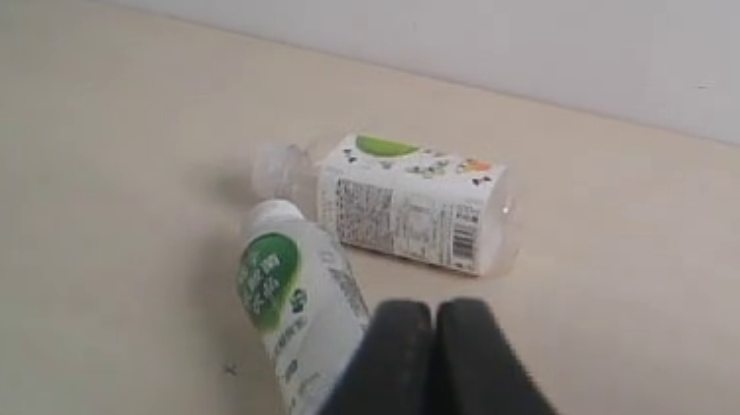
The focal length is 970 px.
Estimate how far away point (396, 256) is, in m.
0.641
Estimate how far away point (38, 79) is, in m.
0.864
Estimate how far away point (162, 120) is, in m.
0.806
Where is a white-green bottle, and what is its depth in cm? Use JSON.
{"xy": [298, 286], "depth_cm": 51.9}
